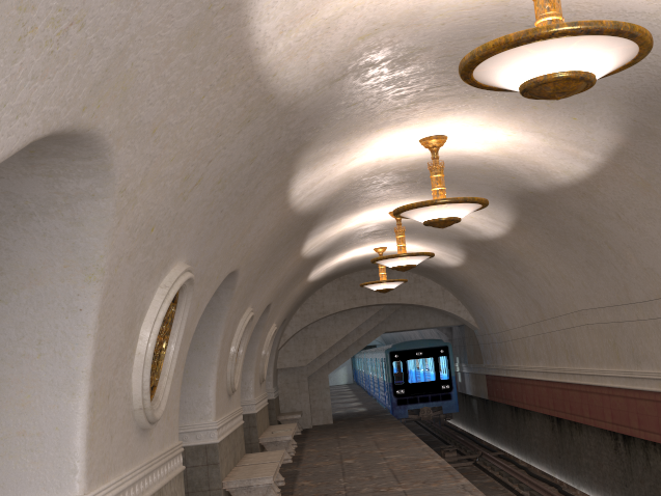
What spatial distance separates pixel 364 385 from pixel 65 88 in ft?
151

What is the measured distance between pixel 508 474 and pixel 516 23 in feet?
47.1

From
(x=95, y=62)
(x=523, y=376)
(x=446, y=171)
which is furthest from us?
(x=523, y=376)

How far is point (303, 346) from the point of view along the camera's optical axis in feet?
80.6

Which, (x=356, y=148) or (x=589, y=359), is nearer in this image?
(x=356, y=148)

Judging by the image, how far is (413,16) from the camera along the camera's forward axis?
231 inches

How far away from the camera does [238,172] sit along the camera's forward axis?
680cm

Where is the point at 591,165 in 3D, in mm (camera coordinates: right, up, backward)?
(2731, 863, -9459)

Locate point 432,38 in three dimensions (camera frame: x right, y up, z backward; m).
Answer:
(0.71, 1.46, -6.41)

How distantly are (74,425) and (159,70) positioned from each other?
216 centimetres

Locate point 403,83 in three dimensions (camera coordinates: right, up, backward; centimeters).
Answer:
(58, 131, -735)

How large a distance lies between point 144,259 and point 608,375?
31.4 ft

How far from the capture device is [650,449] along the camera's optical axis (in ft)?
40.6

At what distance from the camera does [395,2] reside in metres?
5.49

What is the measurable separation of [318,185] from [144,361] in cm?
402

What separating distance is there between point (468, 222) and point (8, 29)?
41.0ft

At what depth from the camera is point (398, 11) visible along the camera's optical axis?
18.6 feet

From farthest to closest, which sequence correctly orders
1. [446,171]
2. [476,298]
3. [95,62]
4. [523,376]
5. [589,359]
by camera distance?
[476,298]
[523,376]
[589,359]
[446,171]
[95,62]

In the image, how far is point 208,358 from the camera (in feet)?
36.4

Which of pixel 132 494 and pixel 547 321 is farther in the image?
pixel 547 321

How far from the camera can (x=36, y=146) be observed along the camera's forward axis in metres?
4.02

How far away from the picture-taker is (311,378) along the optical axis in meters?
26.0

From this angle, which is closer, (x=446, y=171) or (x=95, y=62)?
(x=95, y=62)
